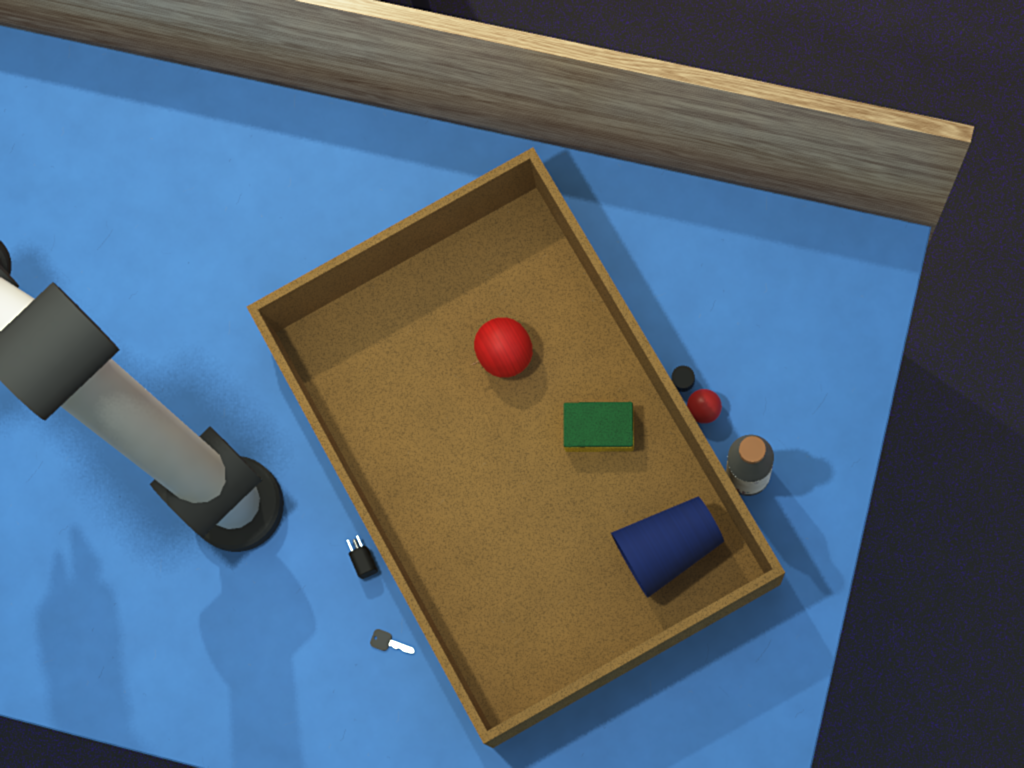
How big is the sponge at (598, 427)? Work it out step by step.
Physical span ~ 8.5 cm
Endpoints: (563, 427), (633, 427)
Span in pixels = 633 - 563 = 70 px
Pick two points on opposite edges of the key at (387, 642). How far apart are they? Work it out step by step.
Physical span ~ 5.4 cm
Endpoints: (372, 636), (413, 652)
Span in pixels = sqrt((413 - 372)**2 + (652 - 636)**2) = 44 px
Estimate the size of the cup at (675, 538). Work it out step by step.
Physical span ~ 11.6 cm
Endpoints: (628, 565), (713, 518)
Span in pixels = sqrt((713 - 628)**2 + (565 - 518)**2) = 97 px
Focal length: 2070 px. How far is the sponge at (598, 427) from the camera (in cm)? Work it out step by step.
Distance from the camera = focal length * physical span / span in pixels = 2070 * 8.5 / 70 = 251.4 cm
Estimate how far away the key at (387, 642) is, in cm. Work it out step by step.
Distance from the camera = focal length * physical span / span in pixels = 2070 * 5.4 / 44 = 254.0 cm
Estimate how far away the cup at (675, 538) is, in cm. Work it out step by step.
Distance from the camera = focal length * physical span / span in pixels = 2070 * 11.6 / 97 = 247.5 cm
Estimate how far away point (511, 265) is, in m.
2.621
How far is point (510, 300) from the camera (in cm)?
261.2
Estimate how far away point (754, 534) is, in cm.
240.6
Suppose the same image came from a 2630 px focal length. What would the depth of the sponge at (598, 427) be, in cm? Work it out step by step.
Distance from the camera = focal length * physical span / span in pixels = 2630 * 8.5 / 70 = 319.4 cm
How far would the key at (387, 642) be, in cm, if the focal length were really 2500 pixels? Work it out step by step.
Distance from the camera = focal length * physical span / span in pixels = 2500 * 5.4 / 44 = 306.8 cm
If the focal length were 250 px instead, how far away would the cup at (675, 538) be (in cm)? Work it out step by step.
Distance from the camera = focal length * physical span / span in pixels = 250 * 11.6 / 97 = 29.9 cm
